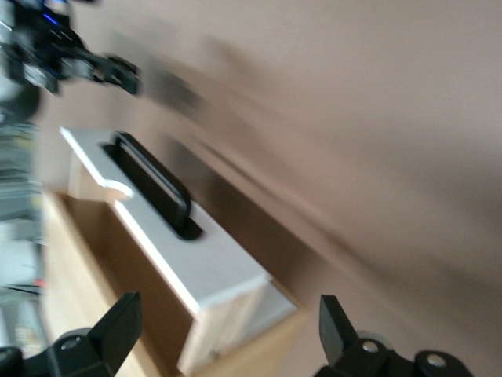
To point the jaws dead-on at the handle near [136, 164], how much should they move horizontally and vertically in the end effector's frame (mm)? left: 119 mm and up: 67 mm
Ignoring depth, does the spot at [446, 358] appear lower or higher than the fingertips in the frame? lower
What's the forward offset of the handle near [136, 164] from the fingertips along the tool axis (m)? 0.190 m
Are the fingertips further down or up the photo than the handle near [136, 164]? down
